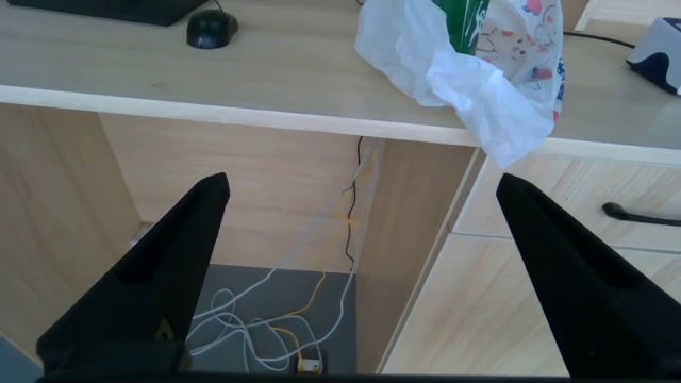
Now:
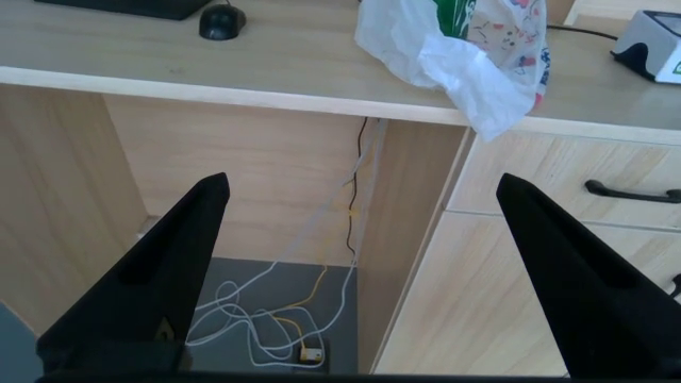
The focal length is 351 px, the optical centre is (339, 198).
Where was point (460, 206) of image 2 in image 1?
[468, 229]
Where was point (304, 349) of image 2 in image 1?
[302, 360]
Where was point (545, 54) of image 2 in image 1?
[559, 66]
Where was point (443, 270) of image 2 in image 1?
[447, 291]
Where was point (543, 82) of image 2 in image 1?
[559, 97]
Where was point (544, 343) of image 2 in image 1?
[550, 361]
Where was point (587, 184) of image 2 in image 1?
[605, 207]
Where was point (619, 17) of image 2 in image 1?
[634, 22]
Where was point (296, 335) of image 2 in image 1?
[293, 346]
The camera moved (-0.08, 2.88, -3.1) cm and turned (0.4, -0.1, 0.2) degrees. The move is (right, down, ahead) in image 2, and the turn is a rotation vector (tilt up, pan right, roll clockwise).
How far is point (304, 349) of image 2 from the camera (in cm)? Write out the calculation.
In image 1: (302, 360)
Lens distortion: small
Without the rotation = (302, 360) rotated by (-0.4, 0.1, -0.2) degrees = (303, 363)
Disparity in y = 363 − 349 = 14 px
Pixels from centre = 363 − 198 = 165 px
Depth = (focal length × move down − pixels from centre × move ahead) / disparity = (351 × 2.88 − 165 × (-3.1)) / 14 = (1010.88 − (-511.5)) / 14 = 1522.38 / 14 = 108.7 cm
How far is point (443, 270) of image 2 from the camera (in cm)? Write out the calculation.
In image 1: (447, 291)
Lens distortion: small
Without the rotation = (447, 291) rotated by (-0.4, 0.1, -0.2) degrees = (448, 293)
Disparity in y = 293 − 270 = 23 px
Pixels from centre = 293 − 198 = 95 px
Depth = (focal length × move down − pixels from centre × move ahead) / disparity = (351 × 2.88 − 95 × (-3.1)) / 23 = (1010.88 − (-294.5)) / 23 = 1305.38 / 23 = 56.8 cm
